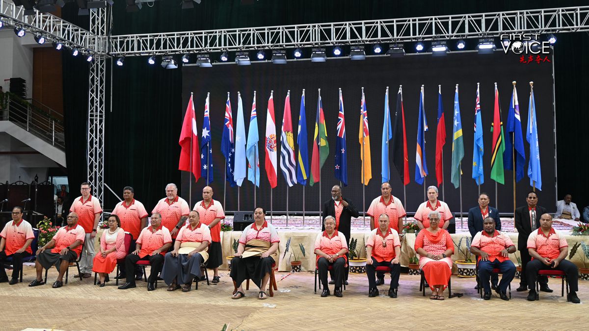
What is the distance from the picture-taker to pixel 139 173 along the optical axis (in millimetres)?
17078

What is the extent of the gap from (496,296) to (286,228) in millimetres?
4499

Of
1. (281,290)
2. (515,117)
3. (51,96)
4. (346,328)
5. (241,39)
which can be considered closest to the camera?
(346,328)

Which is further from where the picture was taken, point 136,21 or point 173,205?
point 136,21

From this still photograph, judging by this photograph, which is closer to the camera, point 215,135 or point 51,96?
point 215,135

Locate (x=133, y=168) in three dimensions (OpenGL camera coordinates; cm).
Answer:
(-489, -9, -1714)

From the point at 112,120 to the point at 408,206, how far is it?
9338mm

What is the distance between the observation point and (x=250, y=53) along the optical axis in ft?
52.8

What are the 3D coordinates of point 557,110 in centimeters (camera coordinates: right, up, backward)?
(666, 139, -1427)

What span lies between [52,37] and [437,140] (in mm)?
8685

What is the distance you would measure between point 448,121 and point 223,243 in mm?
7474

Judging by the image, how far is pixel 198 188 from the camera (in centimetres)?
1575

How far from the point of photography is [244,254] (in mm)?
7930

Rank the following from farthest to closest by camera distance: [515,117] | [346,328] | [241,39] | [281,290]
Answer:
[241,39], [515,117], [281,290], [346,328]

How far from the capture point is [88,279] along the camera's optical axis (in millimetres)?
9258

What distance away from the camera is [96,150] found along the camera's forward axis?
52.7 feet

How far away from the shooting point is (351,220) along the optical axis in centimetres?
1330

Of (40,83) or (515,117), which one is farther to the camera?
(40,83)

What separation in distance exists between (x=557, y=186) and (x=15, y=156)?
1637cm

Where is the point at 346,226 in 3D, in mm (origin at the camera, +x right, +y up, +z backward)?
(835, -972, -9000)

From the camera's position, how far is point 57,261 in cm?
880

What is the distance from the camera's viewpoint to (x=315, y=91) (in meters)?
15.2

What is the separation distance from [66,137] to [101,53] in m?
4.48
